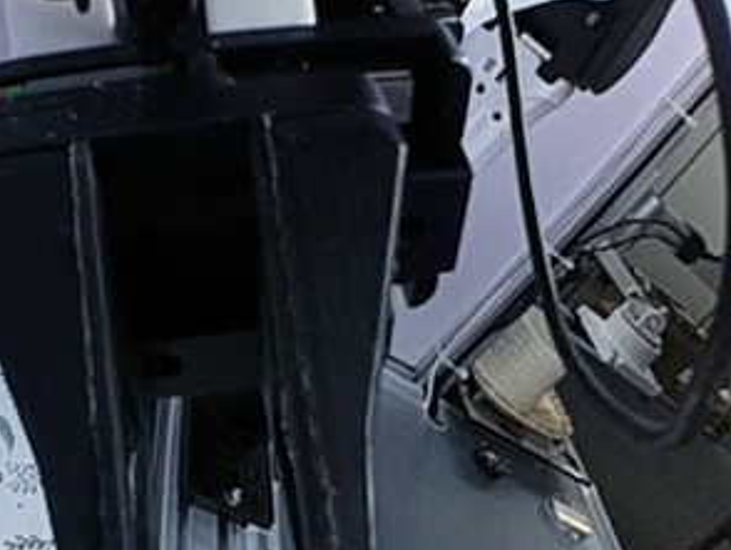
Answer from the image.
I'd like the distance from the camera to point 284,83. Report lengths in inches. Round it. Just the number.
5
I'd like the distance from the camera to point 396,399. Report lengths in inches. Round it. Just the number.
32
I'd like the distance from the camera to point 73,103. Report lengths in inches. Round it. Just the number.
5
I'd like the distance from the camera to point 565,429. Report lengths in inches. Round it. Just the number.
38
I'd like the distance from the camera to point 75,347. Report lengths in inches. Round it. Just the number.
4
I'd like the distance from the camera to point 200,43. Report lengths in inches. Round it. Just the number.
5
